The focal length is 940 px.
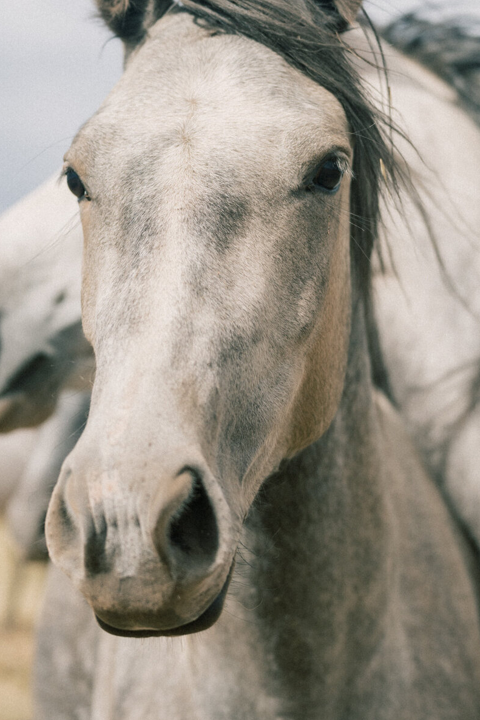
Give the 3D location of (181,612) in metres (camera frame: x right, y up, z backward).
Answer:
(-0.08, -0.34, -1.29)

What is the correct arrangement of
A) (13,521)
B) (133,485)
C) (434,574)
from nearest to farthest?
(133,485) → (434,574) → (13,521)

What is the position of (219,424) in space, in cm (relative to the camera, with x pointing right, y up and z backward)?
(-3, -9, -137)

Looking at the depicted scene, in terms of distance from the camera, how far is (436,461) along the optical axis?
2409 mm

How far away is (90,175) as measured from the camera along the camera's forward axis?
60.9 inches

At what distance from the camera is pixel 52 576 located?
3019mm

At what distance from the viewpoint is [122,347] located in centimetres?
134

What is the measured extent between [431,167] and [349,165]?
33.6 inches

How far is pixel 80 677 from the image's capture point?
2738 millimetres

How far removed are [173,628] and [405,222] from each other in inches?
46.5

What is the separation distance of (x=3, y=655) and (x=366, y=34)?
7782 mm

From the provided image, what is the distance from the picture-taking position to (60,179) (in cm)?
200

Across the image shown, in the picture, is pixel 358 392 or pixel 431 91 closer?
pixel 358 392

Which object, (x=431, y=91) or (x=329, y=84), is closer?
(x=329, y=84)

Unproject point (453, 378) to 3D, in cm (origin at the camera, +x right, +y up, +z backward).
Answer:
(54, -5, -239)

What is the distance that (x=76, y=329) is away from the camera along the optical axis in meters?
2.68

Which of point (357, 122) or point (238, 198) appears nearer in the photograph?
point (238, 198)

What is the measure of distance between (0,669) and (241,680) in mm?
6781

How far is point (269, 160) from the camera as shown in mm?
1456

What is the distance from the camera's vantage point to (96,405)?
131 cm

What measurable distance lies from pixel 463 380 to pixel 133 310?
1.25m

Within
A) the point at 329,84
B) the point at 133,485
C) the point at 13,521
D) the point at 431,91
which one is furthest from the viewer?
the point at 13,521

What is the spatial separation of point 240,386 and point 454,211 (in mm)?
1241
